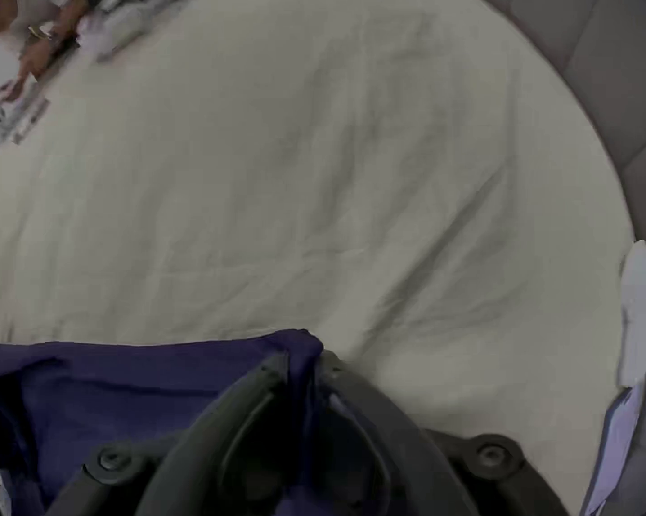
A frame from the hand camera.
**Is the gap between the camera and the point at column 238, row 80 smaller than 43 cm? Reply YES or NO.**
YES

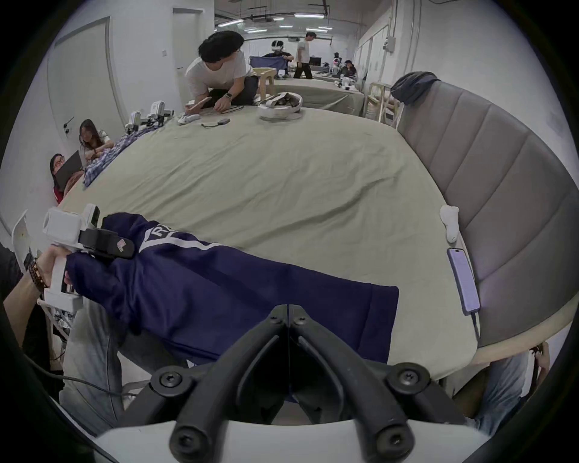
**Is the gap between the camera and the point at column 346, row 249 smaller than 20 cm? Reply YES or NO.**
NO

